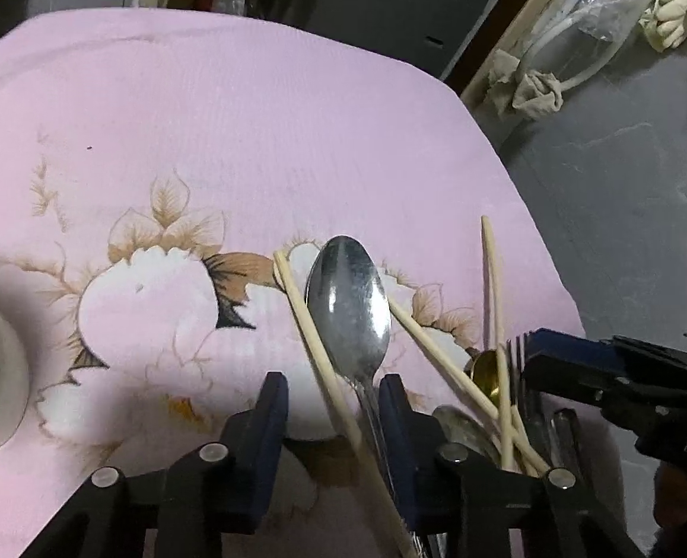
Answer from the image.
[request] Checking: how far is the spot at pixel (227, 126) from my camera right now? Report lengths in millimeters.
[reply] Approximately 177 mm.
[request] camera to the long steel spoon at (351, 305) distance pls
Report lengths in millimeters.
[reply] Approximately 136 mm.
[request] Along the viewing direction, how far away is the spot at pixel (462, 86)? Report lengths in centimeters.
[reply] Approximately 75.1 cm.
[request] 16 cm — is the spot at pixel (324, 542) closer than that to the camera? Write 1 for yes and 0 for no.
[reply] 1
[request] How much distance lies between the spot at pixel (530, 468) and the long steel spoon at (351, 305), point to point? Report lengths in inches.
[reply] Approximately 4.4 in.
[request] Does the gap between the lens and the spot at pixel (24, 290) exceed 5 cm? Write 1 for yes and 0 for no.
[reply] 1
